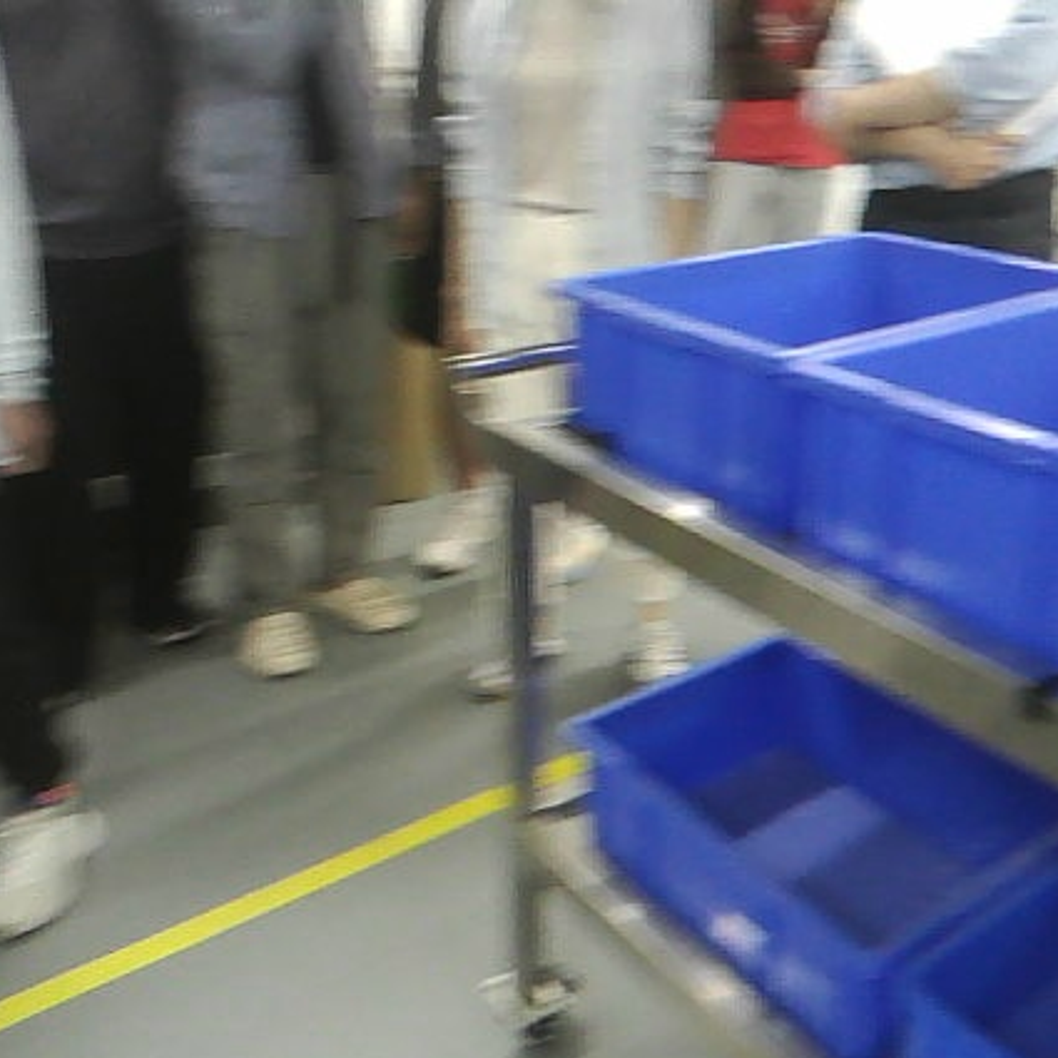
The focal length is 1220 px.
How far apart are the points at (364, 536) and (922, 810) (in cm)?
158.8
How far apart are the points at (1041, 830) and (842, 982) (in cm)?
30.9
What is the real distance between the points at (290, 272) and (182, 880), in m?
1.098
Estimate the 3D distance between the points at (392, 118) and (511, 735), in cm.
120.1
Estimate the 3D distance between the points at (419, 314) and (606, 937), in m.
1.466
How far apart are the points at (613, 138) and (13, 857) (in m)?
1.537
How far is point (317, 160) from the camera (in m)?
2.218
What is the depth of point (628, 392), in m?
1.220
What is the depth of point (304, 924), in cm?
190.0
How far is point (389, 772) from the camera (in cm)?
225.2
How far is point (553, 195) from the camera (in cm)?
205.9
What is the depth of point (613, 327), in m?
1.213
